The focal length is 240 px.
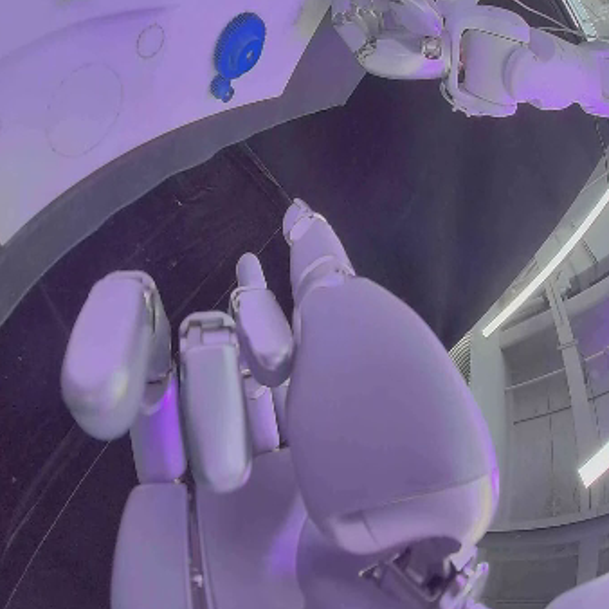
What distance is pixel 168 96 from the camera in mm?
179

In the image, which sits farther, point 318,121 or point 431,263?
point 431,263

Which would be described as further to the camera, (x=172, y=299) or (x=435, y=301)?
(x=435, y=301)

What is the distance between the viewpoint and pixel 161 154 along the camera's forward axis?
234mm

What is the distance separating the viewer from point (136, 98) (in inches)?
5.88

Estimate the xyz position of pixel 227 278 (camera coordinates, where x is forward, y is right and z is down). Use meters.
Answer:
(0.800, -0.259, -0.070)

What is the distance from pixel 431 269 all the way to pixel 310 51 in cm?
98.4

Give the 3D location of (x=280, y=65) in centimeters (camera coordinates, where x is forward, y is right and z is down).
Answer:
(28.5, -3.9, -27.4)

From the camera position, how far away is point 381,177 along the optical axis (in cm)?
91.2

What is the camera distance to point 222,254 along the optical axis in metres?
0.792

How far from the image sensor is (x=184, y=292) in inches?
28.99

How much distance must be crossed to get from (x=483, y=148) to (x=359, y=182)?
55.7 cm

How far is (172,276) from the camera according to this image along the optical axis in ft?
2.349

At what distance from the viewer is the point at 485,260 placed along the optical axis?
97.4 cm

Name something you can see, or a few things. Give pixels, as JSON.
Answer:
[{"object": "board", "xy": [60, 69]}]

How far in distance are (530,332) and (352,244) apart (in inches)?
109.05

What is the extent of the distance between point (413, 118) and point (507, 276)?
809mm

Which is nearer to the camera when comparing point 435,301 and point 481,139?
point 481,139
